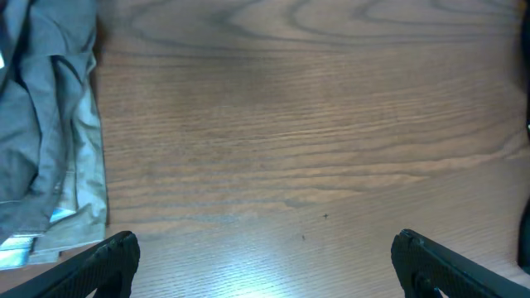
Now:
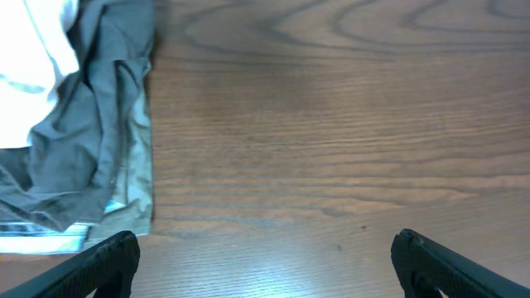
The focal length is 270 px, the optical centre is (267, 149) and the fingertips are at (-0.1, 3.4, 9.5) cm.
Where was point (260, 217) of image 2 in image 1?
[222, 213]
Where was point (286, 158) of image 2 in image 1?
[246, 152]
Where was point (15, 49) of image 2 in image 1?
out of view
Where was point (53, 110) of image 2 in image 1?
out of view
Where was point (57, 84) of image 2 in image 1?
out of view
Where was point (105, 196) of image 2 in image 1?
[50, 203]
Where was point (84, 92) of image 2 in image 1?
[17, 91]
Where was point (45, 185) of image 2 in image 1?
out of view
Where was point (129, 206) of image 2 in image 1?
[80, 212]
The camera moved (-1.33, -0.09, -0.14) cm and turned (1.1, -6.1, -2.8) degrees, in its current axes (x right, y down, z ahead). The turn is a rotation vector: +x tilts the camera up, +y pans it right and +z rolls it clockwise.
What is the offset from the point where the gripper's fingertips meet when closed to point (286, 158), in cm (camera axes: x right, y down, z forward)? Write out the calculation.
Same point in image 1: (246, 152)
Lens distortion: small
Corrected for the turn = (246, 152) rotated by (-1.1, 6.1, 2.8) degrees = (275, 157)
Parallax in x = 275 - 286 = -11 px
Pixels from centre = 275 - 267 = 8 px
Depth = (focal length · move right - pixels from centre · move ahead) / parallax = (270 · (-1.33) - 8 · (-0.14)) / (-11) = (-359.1 - (-1.12)) / (-11) = -357.98 / (-11) = 32.5 cm
Right of the camera = (x - centre x) · depth / focal length = (286 - 267) · 32.5 / 270 = 2.3 cm
Down from the camera = (y - centre y) · depth / focal length = (158 - 149) · 32.5 / 270 = 1.1 cm
Offset = (right, down, depth) - fingertips = (2.3, 1.1, 32.5) - (-0.1, 3.4, 9.5) = (2.4, -2.3, 23.0) cm
Between the fingers? no
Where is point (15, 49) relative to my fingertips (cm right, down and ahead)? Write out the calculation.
Same point in image 1: out of view, so can't triangulate
Depth ≈ 19.2 cm
Right of the camera ≈ -18.1 cm
Down from the camera ≈ -7.2 cm
Offset = (right, down, depth) - fingertips = (-18.1, -7.2, 19.2) - (-0.1, 3.4, 9.5) = (-18.0, -10.6, 9.7) cm
Between the fingers? no
